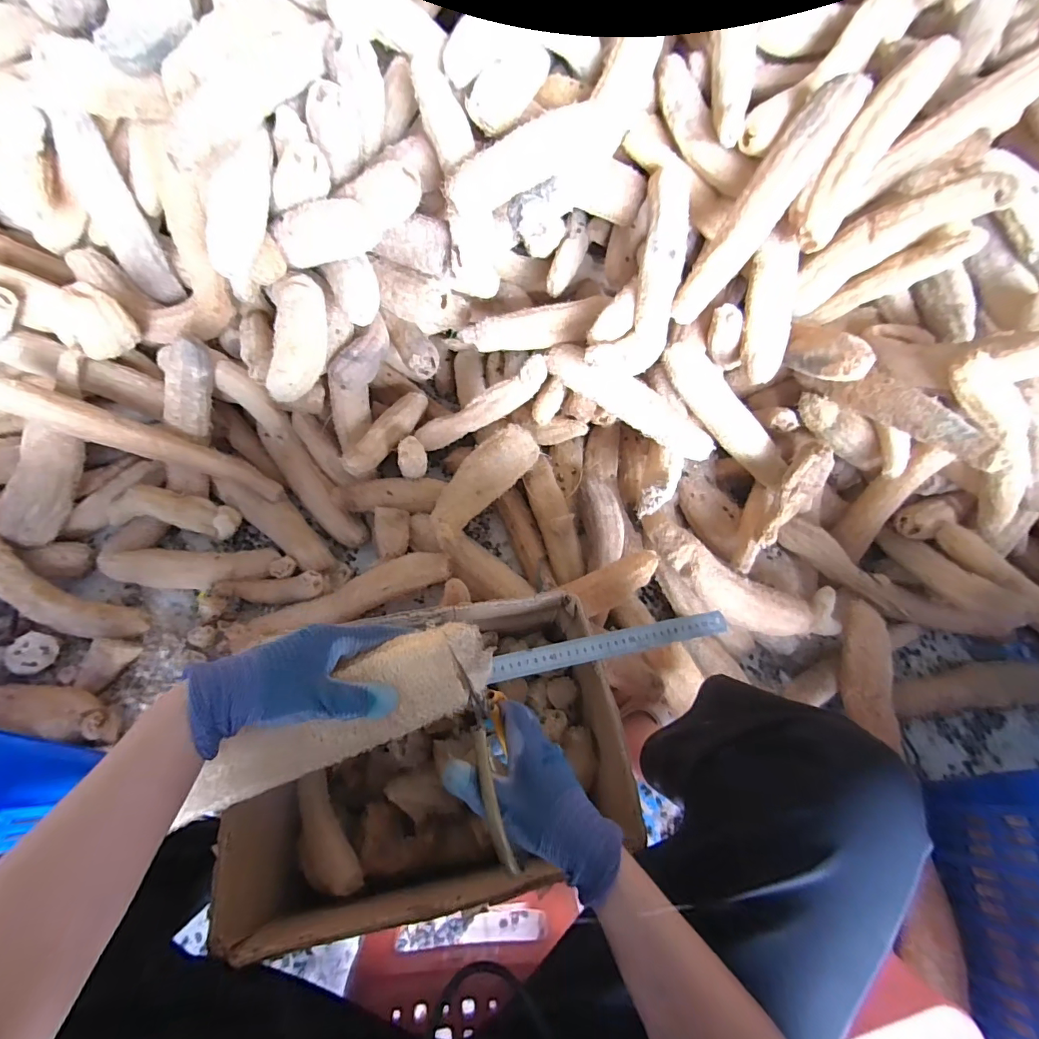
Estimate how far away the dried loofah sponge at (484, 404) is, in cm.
90.6
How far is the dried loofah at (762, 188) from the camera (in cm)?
73.8
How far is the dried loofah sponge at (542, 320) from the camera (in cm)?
83.4
